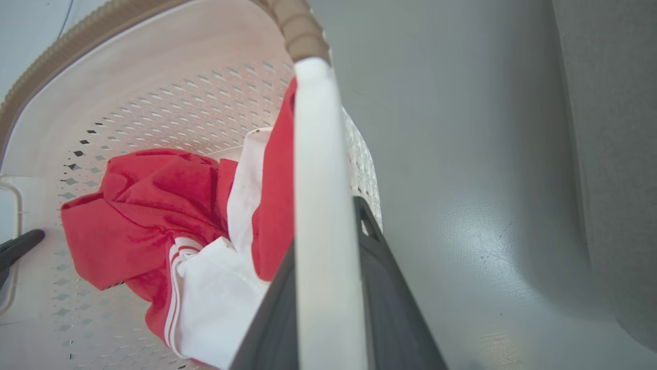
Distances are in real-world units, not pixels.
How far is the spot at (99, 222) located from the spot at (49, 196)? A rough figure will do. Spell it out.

fifty-eight millimetres

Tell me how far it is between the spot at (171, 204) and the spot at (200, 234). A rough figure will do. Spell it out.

thirty-two millimetres

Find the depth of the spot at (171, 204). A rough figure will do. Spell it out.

one hundred eighty-nine millimetres

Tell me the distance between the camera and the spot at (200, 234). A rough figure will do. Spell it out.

one hundred ninety-three millimetres

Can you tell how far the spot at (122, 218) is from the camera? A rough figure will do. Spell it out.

one hundred eighty millimetres

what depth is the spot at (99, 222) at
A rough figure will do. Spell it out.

one hundred eighty-one millimetres

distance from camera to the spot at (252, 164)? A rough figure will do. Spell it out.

one hundred seventy-four millimetres

